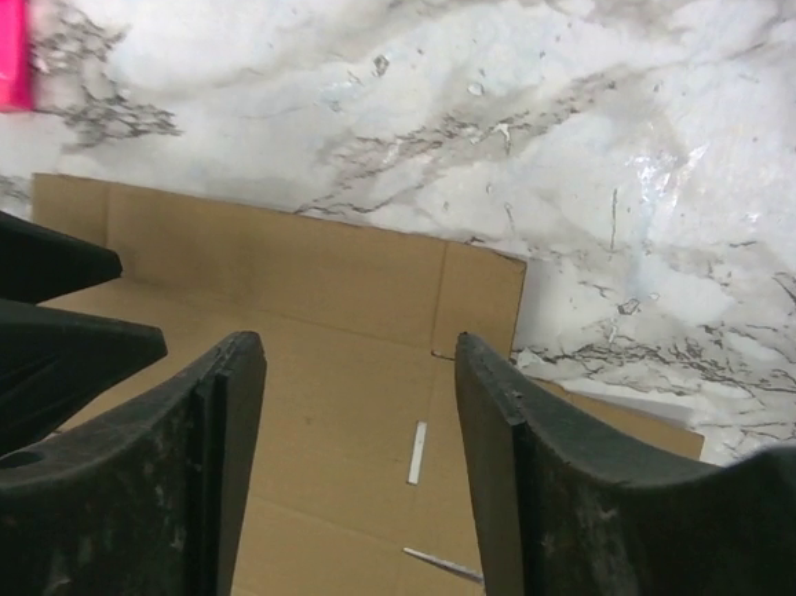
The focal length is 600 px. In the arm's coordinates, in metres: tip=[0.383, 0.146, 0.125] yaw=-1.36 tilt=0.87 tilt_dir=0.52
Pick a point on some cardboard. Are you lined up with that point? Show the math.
Cardboard: pixel (360, 296)
Spot straight below the gripper: (452, 301)
Gap right in the picture ≈ -0.041 m
Gap up in the picture ≈ 0.001 m
Picture right, in the arm's axes = (cos(yaw), sin(yaw)) = (cos(-1.36), sin(-1.36)) = (0.209, -0.978)
Picture up, in the arm's axes = (-sin(yaw), cos(yaw)) = (0.978, 0.209)
Move = gap right × picture right + gap up × picture up = -0.041 × (0.209, -0.978) + 0.001 × (0.978, 0.209) = (-0.008, 0.040) m
New position = tip + move = (0.383, 0.146) + (-0.008, 0.040) = (0.375, 0.186) m
Distance to move = √((-0.008)² + 0.040²) = 0.041 m
Lined up (within 0.02 m)? 0.041 ≥ 0.02, so no
